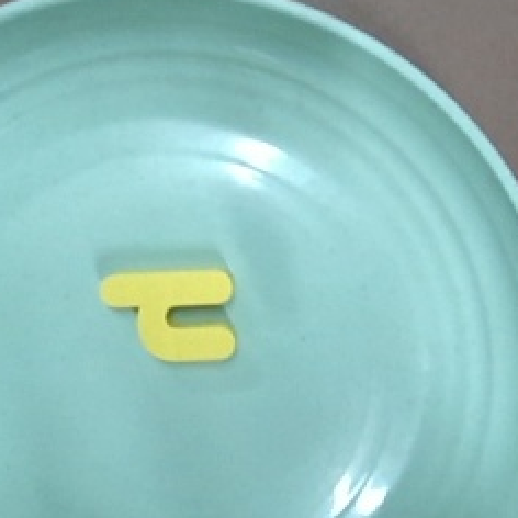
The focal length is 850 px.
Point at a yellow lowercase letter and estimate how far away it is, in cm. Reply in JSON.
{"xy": [167, 312], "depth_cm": 22.1}
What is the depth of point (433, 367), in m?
0.22
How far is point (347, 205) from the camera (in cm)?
21.9
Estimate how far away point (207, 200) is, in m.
0.22
